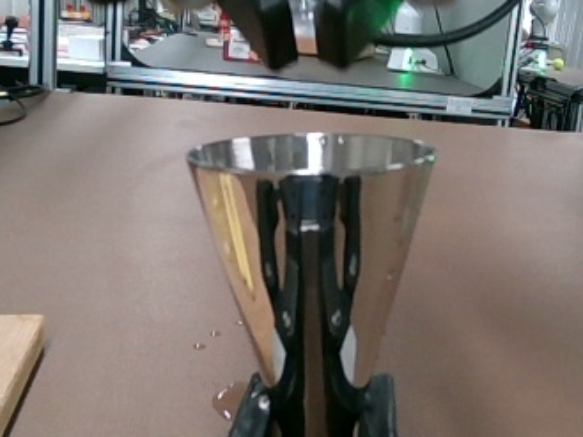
| distance between the steel measuring cup seen at [310, 255] and the spot at pixel [31, 245] | 50.7 centimetres |
| distance between the spot at pixel [371, 363] and the spot at pixel [477, 379] | 30.3 centimetres |
| camera depth of the spot at pixel [371, 363] | 13.7 centimetres |
| the steel measuring cup seen at [310, 255] camera distance | 11.6 centimetres |
| the spot at pixel [31, 245] z distance from camera | 57.7 centimetres |
| the spot at pixel [18, 372] depth (from camera) | 36.3 centimetres |
| the spot at pixel [495, 317] distance from lens | 50.2 centimetres |
